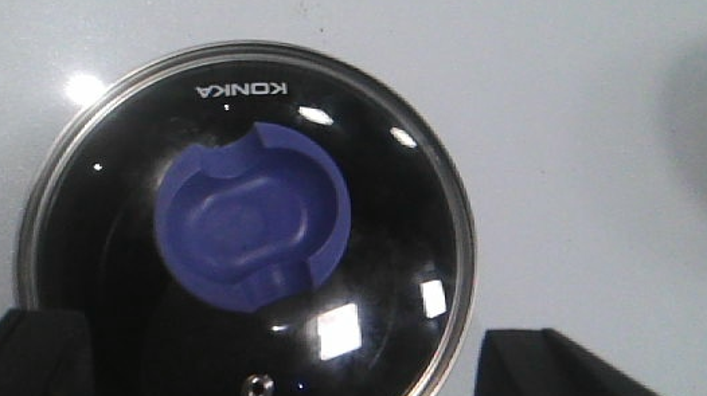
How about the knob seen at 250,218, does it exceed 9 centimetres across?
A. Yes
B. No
B
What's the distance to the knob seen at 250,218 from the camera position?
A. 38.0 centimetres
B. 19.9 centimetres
B
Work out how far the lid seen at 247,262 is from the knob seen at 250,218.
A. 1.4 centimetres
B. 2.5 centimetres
A
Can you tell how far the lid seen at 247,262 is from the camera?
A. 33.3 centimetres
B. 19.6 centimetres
B
